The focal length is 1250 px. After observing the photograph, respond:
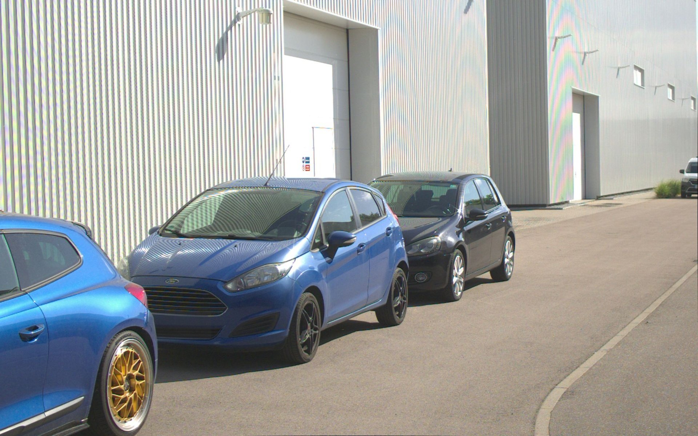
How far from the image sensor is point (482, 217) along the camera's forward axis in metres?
14.9

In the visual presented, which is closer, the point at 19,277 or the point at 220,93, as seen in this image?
the point at 19,277

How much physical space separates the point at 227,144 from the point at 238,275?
31.3 feet

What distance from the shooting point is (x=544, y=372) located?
9797 millimetres

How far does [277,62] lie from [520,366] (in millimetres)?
11534

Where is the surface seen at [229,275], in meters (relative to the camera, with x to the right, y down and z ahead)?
(-0.90, 0.48, 9.59)

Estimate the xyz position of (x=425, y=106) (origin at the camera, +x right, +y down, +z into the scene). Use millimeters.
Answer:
(1797, -2430, 28364)

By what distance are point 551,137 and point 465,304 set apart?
29.2 metres

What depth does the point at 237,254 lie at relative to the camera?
9.97m

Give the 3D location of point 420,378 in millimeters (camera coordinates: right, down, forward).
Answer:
(560, 1245, 9485)

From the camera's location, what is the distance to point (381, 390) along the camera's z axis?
910 centimetres

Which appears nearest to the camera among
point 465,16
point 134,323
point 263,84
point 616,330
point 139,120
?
point 134,323

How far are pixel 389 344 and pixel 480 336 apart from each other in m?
1.04

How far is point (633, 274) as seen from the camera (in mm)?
18350

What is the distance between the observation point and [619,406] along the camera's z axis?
27.1 ft

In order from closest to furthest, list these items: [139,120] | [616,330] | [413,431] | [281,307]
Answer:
[413,431] < [281,307] < [616,330] < [139,120]

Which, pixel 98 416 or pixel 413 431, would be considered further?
pixel 413 431

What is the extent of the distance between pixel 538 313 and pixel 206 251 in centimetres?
497

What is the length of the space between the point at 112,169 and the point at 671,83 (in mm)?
62820

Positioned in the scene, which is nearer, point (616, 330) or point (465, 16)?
point (616, 330)

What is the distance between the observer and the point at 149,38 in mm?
16729

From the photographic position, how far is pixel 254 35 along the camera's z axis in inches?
784

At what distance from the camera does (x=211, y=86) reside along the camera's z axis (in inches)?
727
